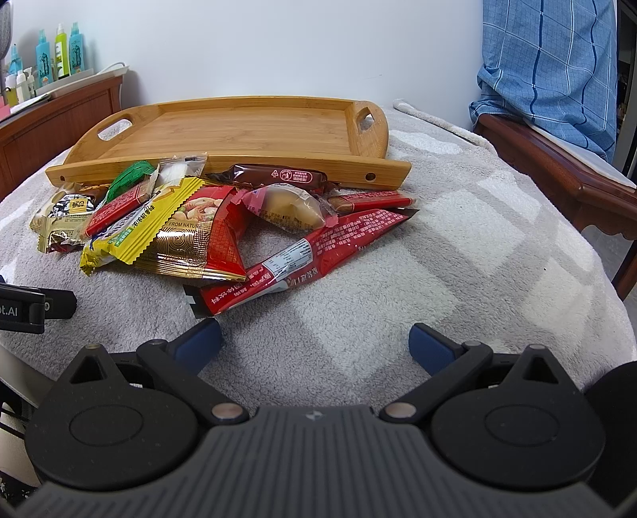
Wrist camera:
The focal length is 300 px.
(1) Let me check the distance from the surface at (267, 11) to the surface at (219, 38). A rough figure will do.
Solution: It's about 14 cm.
(2) Report the depth value at the surface at (340, 370). A rough figure will do.
Solution: I'd say 14 cm.
(3) Between the surface at (464, 185) and the surface at (453, 252), how far is it? A rough figure will do.
Solution: About 12 cm, straight-line.
(4) I need to know: is the surface at (175, 36) over 27 cm from the camera? (Y/N)
Solution: Y
(5) From the viewpoint of this shot, is the surface at (267, 11) under 30 cm away? (Y/N)
Solution: N
